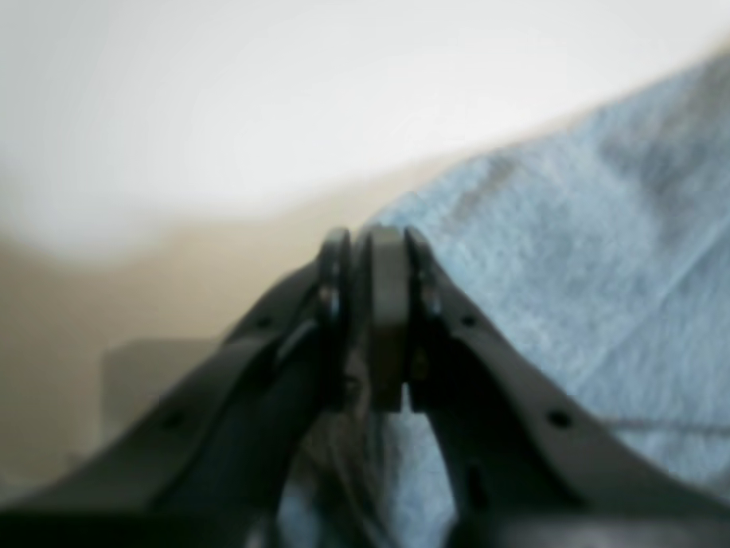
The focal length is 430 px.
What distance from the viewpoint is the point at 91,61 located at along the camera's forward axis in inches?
6.26

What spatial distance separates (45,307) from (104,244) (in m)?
0.03

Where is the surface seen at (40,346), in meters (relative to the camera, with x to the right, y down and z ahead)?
(-0.124, 0.027, 0.165)

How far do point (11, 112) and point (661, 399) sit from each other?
0.905ft

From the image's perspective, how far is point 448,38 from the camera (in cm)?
16.6

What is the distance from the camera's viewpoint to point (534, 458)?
0.185 ft

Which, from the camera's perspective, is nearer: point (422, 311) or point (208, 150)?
point (422, 311)

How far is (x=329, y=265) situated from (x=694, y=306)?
0.536 ft

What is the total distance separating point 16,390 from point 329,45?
178 millimetres

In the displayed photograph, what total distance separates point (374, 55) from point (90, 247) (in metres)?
0.13

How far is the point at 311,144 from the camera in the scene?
0.17 m

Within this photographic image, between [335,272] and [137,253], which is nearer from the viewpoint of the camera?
[335,272]

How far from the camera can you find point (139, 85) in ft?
0.53

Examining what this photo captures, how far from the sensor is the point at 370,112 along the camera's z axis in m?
0.17

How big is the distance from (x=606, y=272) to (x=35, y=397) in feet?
0.72

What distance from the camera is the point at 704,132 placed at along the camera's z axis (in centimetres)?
16.4

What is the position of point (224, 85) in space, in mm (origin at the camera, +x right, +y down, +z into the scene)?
(-52, -70, 162)

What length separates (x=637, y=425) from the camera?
0.17 meters

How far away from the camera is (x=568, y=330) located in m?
0.15

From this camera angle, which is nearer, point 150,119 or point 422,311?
point 422,311

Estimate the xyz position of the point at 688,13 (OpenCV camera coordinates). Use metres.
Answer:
(0.130, -0.105, 0.171)
